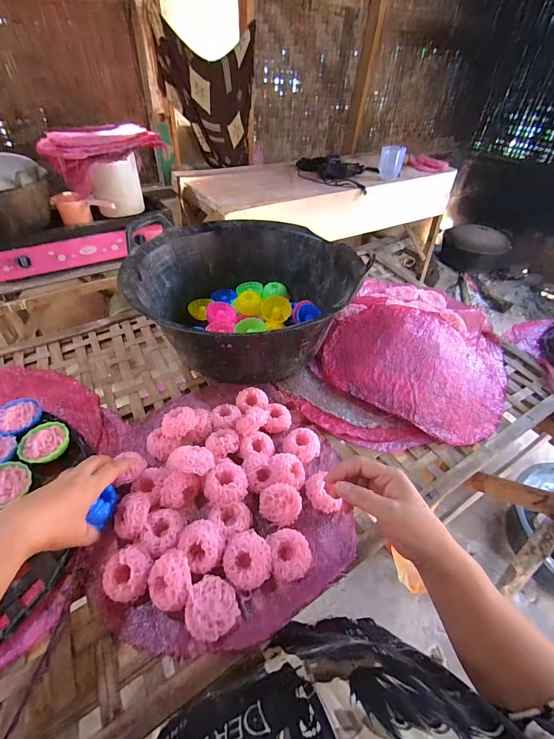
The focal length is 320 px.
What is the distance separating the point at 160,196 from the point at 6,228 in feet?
2.884

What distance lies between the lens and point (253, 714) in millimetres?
247

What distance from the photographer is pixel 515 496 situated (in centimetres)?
79.4

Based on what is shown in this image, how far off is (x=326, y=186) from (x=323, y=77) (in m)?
0.904

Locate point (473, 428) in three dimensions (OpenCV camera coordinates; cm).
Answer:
(32.8, 9.8, 52.6)

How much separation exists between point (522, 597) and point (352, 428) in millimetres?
1271

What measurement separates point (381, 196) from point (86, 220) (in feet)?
4.808

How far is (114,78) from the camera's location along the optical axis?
4.877 ft

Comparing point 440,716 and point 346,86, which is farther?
point 346,86

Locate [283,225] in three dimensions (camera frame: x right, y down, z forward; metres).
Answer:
(0.015, -0.323, 0.710)

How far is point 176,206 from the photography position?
1847 mm

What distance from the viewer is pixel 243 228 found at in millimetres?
707

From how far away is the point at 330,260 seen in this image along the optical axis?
25.75 inches

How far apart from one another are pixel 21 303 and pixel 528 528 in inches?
83.12

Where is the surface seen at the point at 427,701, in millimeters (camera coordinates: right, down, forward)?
(117, 257, 244)

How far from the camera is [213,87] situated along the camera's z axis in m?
1.631

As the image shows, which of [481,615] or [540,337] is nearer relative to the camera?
[481,615]

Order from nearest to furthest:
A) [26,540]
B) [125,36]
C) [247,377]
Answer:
[26,540], [247,377], [125,36]

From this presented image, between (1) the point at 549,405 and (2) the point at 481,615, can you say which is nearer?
(2) the point at 481,615

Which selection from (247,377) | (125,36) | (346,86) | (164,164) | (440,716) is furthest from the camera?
(346,86)

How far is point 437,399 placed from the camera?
0.548m

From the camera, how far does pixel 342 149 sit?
7.689ft

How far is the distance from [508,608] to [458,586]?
5.1cm
